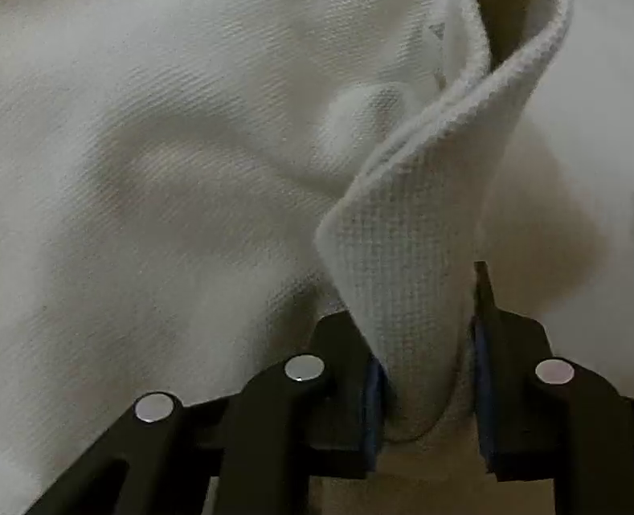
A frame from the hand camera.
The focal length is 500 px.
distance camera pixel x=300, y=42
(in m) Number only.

0.151

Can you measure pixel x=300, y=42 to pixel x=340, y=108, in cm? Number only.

2.6

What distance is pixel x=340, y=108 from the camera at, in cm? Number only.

15.2

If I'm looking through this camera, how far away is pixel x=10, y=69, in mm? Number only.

136

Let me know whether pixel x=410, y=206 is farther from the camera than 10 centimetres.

no

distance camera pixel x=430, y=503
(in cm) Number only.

14.5

